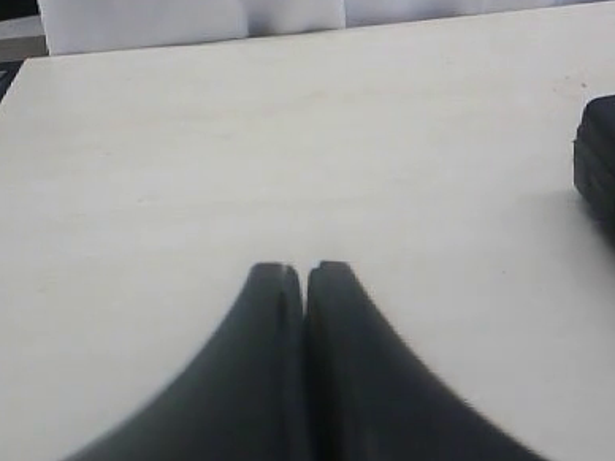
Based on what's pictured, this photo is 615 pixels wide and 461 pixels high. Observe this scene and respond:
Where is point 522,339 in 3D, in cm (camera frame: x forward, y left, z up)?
(37.3, -10.0, -5.0)

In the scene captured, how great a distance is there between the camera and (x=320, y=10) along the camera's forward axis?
0.670 meters

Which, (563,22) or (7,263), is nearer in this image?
(7,263)

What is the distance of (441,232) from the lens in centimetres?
44.1

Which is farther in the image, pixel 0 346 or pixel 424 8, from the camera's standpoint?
pixel 424 8

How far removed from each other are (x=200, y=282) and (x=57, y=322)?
0.245 ft

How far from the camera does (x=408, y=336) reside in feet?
1.248

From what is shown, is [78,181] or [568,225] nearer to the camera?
[568,225]

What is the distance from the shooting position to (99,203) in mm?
495

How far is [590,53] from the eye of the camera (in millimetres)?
602

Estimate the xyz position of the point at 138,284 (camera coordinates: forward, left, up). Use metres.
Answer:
(0.429, 0.091, -0.029)

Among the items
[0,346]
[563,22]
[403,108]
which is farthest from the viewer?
[563,22]

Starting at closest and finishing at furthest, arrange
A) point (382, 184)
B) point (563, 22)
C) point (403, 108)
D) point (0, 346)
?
point (0, 346) → point (382, 184) → point (403, 108) → point (563, 22)

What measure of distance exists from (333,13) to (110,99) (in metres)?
0.208

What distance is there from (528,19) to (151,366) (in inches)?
18.19

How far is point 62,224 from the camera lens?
1.578 feet

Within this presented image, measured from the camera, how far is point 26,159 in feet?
1.798

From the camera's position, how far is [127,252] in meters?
0.453

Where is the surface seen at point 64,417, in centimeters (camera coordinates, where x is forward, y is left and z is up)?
(36.1, 10.8, -8.2)

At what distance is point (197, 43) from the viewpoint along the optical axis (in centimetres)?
68.6

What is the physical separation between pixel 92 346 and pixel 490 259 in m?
0.209

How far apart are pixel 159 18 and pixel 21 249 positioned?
28.5 centimetres

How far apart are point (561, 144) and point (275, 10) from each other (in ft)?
0.951
